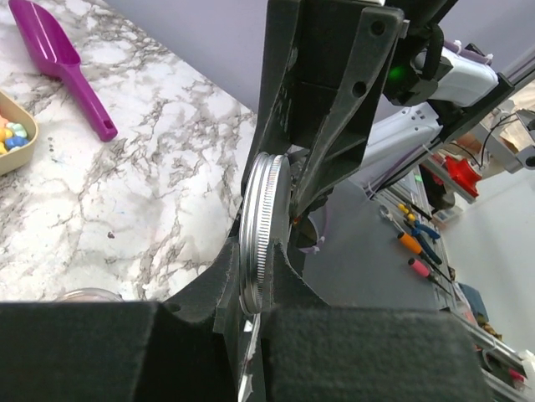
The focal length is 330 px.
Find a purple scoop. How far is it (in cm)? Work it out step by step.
Location: (53, 54)
Edges: (51, 75), (79, 58)
Span in pixels = sqrt((79 - 51)^2 + (75 - 58)^2) = 33 px
Actual span ≈ 4.8 cm
Depth = focal length * actual span / span in pixels = 330 * 4.8 / 33 = 48.0 cm
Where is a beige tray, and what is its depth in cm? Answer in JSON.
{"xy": [13, 159], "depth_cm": 35.4}
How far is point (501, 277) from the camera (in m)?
2.30
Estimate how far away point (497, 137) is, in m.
0.70
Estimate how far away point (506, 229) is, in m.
2.46
